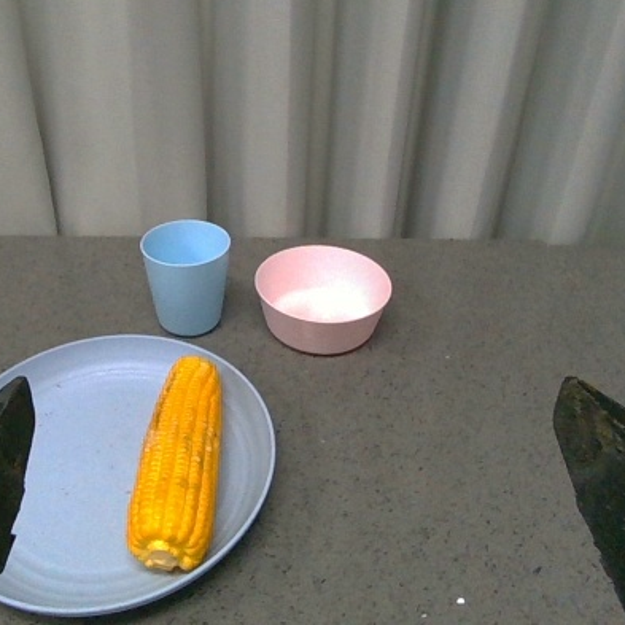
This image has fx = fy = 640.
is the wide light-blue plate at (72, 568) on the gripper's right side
Nope.

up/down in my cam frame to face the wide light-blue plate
Down.

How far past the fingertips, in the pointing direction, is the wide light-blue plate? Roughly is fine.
About 15 centimetres.

